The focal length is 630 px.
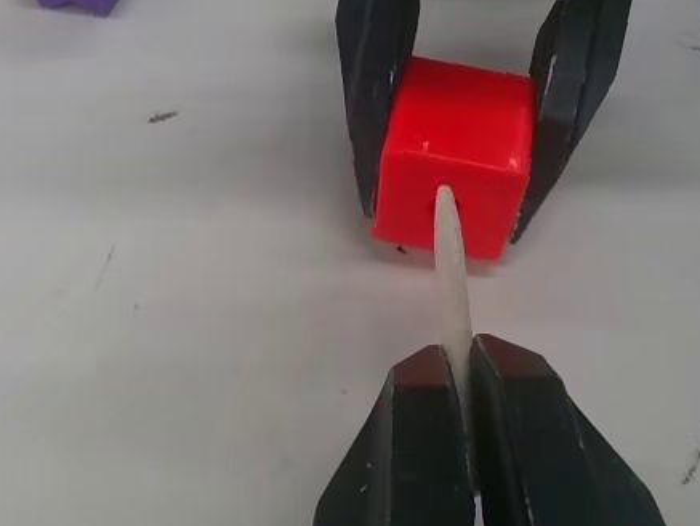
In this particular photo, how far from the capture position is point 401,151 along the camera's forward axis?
123mm

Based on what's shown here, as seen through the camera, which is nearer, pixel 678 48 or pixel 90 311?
pixel 90 311

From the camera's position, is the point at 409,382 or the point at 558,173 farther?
the point at 558,173

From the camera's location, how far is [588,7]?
0.13m

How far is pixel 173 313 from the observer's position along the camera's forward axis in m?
0.14

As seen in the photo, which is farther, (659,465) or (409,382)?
(659,465)

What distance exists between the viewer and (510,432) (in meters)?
0.07

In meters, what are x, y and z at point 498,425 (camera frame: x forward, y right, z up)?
(0.069, 0.017, -0.018)

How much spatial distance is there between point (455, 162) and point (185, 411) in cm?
7.2

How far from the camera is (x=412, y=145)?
12.4 cm

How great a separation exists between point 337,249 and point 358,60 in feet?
0.14

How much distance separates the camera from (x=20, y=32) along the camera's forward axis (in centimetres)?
20.3

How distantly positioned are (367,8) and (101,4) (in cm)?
10.6

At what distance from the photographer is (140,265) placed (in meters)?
0.15

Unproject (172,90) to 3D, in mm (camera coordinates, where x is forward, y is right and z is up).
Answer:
(184, -49, 48)

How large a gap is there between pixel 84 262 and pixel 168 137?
0.136 ft

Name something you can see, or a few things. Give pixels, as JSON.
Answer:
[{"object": "lace", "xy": [446, 265]}]

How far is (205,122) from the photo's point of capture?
6.85 inches
